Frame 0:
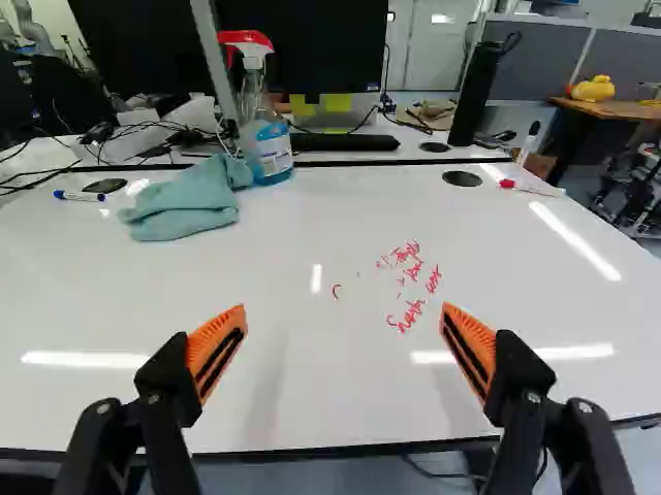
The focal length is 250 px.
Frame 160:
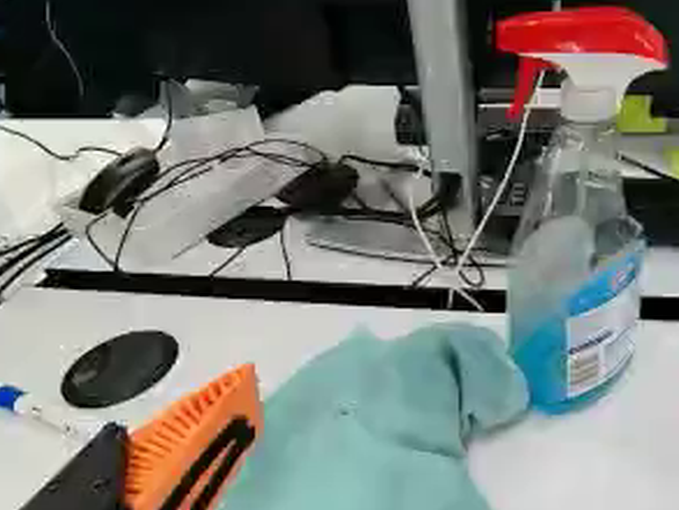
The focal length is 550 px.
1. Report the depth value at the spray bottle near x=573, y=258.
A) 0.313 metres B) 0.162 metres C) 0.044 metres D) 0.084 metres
A
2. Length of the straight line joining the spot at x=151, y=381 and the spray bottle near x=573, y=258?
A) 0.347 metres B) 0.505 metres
A
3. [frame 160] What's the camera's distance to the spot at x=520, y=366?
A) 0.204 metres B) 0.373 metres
B
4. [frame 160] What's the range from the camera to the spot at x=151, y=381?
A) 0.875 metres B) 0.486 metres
B
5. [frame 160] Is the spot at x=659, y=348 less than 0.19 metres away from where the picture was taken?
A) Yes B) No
B
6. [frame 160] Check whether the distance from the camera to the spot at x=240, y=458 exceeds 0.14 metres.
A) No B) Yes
B
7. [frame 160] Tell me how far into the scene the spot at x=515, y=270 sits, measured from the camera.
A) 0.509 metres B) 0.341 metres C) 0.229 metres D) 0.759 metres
B
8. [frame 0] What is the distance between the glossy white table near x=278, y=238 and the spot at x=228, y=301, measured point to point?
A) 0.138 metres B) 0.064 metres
A
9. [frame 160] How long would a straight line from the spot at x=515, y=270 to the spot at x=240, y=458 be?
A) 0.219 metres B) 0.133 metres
A
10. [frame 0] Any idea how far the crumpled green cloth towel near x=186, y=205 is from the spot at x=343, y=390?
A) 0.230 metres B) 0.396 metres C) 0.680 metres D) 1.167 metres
B
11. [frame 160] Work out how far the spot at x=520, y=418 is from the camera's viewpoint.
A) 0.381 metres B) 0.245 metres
A
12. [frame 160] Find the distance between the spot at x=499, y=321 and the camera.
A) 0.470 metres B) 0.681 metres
A
